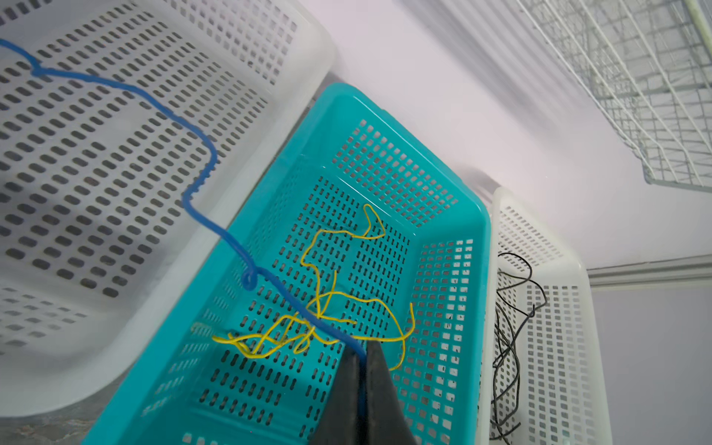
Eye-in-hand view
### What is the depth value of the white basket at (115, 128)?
around 236 mm

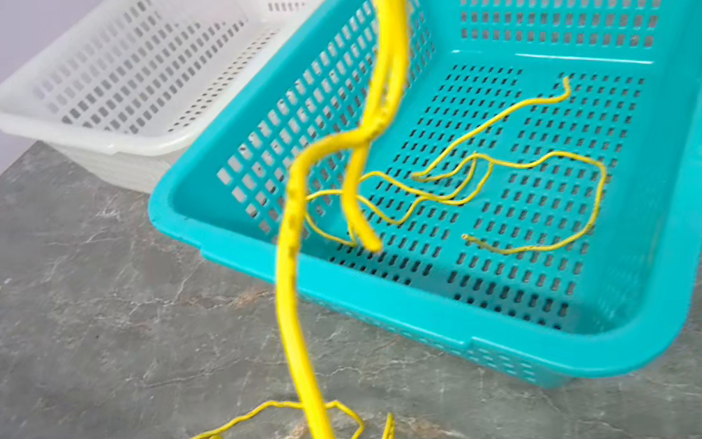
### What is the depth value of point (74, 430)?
around 323 mm

